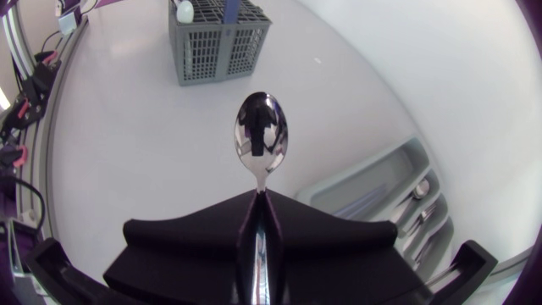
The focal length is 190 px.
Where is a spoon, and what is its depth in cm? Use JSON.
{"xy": [260, 131], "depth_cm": 9.1}
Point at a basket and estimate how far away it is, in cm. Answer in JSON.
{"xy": [215, 47], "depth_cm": 25.8}
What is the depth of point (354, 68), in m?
0.509
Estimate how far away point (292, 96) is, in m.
0.361
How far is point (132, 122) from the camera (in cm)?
24.5
